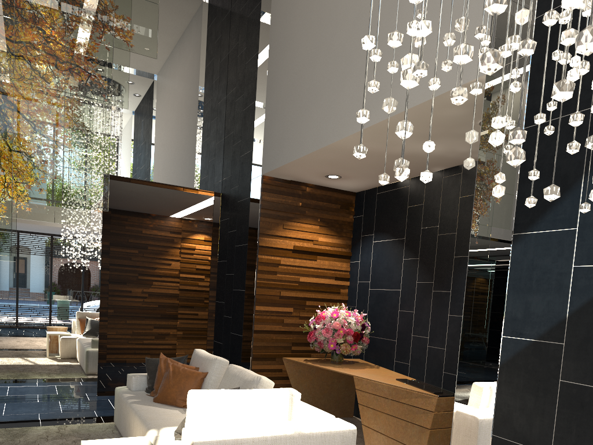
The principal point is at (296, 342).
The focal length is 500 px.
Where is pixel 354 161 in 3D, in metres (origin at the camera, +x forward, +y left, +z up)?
(4.89, -0.56, 1.77)

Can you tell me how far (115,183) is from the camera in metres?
6.76

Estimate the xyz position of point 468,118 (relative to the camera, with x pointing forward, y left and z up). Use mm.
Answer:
(3591, -1235, 1610)

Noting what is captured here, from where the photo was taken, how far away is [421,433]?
399 centimetres

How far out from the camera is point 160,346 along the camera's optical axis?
9.65 metres

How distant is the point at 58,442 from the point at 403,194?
4.28m

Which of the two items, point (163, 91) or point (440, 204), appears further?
point (163, 91)

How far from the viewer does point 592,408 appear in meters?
2.32

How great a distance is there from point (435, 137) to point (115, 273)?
22.2 ft

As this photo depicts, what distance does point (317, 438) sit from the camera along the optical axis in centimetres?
293

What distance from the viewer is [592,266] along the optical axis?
2330 mm

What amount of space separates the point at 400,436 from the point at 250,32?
5122 millimetres

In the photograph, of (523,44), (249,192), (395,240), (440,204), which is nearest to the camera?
(523,44)

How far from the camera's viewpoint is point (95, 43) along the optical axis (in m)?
5.16

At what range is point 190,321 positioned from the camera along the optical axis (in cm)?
987

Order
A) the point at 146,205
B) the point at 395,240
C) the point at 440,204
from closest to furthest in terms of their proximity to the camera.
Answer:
the point at 440,204 → the point at 395,240 → the point at 146,205

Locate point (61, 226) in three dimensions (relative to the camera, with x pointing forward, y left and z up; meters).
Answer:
(6.03, 2.84, 1.40)

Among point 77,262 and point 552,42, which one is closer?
point 552,42

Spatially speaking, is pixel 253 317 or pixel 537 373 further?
pixel 253 317

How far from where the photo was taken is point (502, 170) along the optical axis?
2782mm

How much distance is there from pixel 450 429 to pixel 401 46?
2893mm

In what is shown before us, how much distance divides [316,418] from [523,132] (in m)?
2.35

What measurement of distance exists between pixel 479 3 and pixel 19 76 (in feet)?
14.1
